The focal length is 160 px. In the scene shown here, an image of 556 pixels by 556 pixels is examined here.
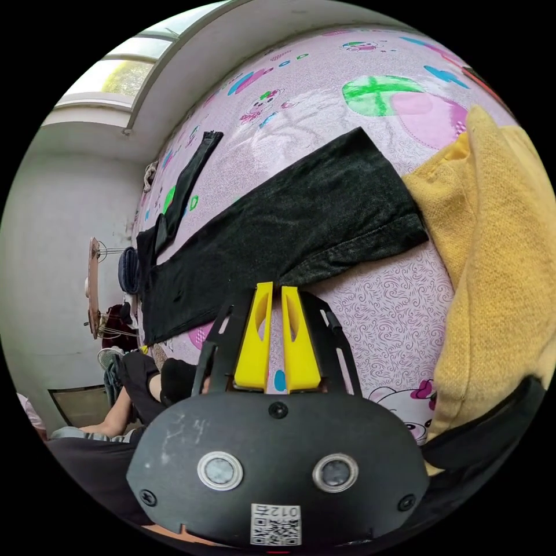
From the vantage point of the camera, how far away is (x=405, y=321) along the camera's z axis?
4.91 inches

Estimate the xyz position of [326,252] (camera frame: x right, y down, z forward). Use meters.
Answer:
(0.048, -0.034, 0.159)

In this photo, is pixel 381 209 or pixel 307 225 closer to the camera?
pixel 381 209

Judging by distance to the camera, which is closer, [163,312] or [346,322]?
[346,322]

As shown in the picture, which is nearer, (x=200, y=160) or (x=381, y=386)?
(x=381, y=386)

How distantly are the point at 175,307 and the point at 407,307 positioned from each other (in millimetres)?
474

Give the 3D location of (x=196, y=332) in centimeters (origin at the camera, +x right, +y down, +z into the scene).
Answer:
(-18.8, 10.7, 33.6)

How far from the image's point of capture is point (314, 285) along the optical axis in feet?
0.587

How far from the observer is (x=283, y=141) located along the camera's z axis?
7.97 inches

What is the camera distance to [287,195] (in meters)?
0.188

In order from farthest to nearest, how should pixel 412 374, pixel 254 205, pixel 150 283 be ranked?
1. pixel 150 283
2. pixel 254 205
3. pixel 412 374

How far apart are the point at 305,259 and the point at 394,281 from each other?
9.3 cm

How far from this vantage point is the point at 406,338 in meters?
0.123

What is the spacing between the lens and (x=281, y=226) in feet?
0.634

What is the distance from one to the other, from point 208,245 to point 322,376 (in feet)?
0.966

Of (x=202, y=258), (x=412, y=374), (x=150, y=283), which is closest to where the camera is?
(x=412, y=374)

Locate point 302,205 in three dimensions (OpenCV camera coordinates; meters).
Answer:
(0.027, -0.094, 0.177)

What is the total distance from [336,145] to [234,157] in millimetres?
235

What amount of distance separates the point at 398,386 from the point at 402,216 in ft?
0.549

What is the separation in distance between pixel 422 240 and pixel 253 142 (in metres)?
0.324

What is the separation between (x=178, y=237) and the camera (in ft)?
1.362

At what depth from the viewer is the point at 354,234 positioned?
0.471ft

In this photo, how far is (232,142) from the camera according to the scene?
0.934ft
